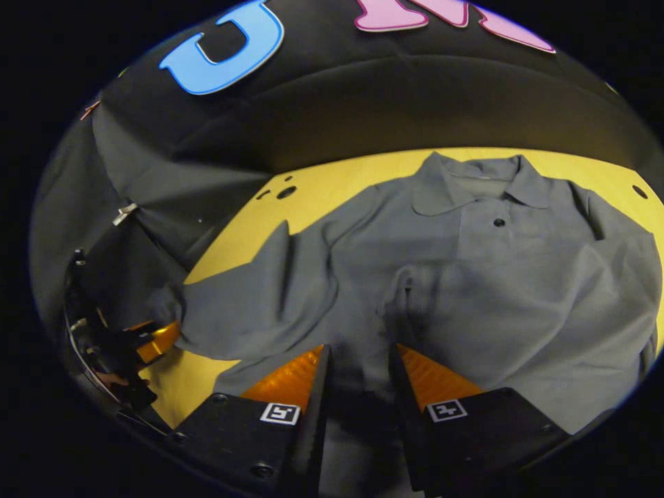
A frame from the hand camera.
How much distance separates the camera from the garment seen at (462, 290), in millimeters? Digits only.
170
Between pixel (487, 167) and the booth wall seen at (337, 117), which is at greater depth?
booth wall seen at (337, 117)
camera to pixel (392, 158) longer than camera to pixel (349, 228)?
Yes
